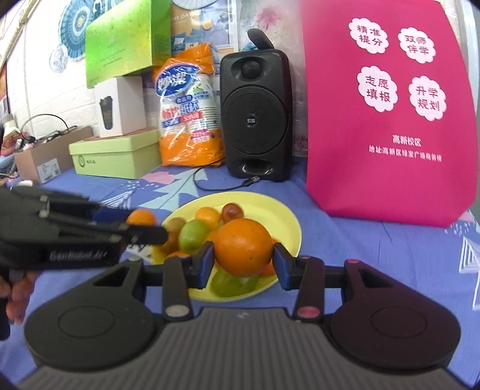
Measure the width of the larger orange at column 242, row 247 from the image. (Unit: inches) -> 1.4 in
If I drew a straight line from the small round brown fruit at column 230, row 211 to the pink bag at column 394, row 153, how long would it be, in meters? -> 0.242 m
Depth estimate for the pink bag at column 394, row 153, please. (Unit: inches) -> 10.1 in
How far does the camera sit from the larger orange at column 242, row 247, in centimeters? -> 12.3 cm
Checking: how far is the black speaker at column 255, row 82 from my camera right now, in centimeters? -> 32.9 cm
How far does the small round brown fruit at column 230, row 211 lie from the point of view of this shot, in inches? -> 11.3 in
